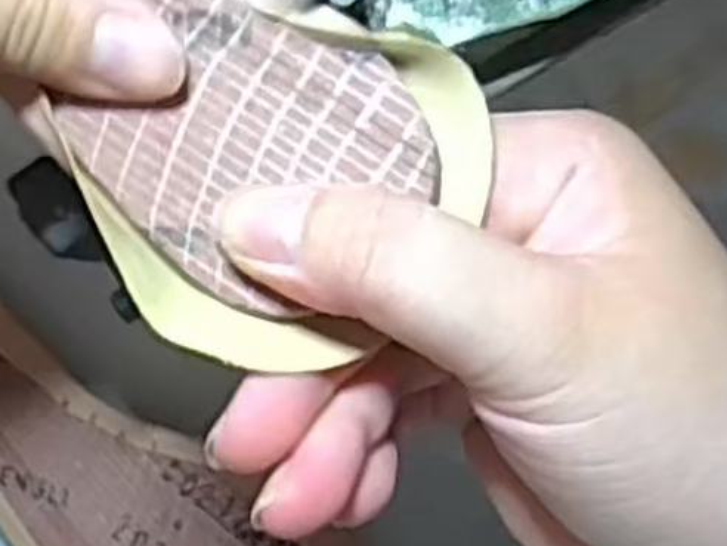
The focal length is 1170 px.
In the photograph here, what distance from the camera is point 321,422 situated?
21.0cm

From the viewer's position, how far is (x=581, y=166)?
212 millimetres

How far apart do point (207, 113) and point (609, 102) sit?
0.688ft

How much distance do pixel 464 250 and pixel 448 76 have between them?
37 mm

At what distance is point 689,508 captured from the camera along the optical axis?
0.643 ft

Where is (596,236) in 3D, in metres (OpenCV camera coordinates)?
(0.040, -0.006, 0.207)

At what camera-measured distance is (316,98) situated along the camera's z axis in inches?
8.29

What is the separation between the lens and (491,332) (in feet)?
0.623

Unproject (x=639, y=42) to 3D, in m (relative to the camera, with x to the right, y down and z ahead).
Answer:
(0.089, -0.074, 0.387)

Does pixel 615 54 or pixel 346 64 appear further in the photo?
pixel 615 54

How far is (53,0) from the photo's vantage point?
0.650 feet

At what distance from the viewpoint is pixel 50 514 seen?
37.7cm

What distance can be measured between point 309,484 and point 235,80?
7.3 cm

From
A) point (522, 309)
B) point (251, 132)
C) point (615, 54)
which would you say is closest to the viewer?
point (522, 309)

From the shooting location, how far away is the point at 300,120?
210 mm

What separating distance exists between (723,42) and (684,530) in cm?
23.5

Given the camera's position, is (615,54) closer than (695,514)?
No

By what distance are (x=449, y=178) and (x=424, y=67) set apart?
20mm

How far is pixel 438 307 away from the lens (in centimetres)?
18.9

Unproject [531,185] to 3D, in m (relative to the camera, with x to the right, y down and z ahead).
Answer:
(0.030, -0.016, 0.213)

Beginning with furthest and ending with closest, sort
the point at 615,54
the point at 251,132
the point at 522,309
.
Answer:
1. the point at 615,54
2. the point at 251,132
3. the point at 522,309

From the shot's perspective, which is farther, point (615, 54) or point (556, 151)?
point (615, 54)
